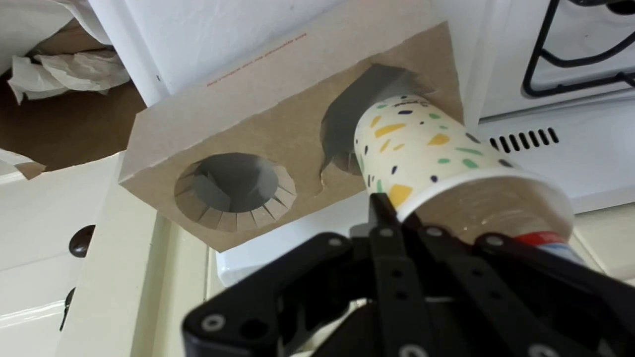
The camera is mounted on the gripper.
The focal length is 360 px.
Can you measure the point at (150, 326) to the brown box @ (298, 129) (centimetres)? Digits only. 31.7
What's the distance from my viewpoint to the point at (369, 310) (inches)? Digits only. 3.6
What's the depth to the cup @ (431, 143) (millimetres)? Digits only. 161
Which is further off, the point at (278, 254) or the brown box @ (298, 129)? point at (278, 254)
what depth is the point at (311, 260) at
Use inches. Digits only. 4.3
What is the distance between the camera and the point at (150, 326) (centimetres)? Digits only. 40.2
